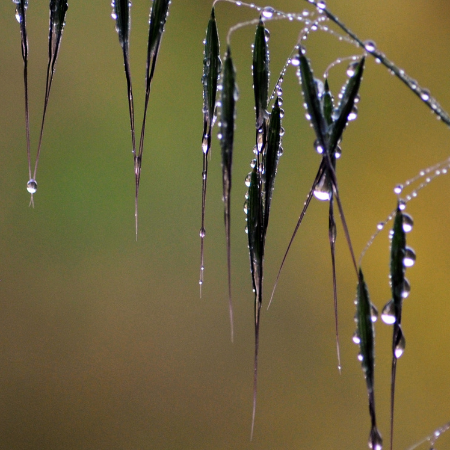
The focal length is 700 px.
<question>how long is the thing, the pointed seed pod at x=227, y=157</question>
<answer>approximately 2.5 centimeters</answer>
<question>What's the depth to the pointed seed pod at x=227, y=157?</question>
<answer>approximately 6.0 centimeters</answer>
